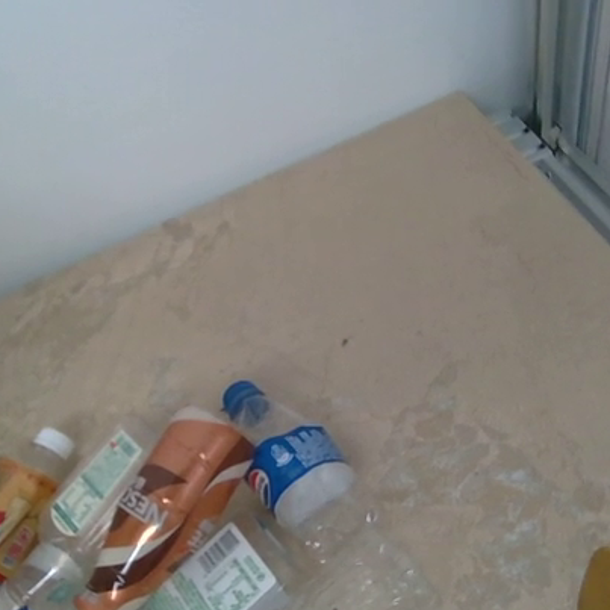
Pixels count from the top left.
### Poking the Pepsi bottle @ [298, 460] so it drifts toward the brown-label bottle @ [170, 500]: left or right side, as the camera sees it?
right

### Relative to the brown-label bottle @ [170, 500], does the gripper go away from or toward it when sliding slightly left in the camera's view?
toward

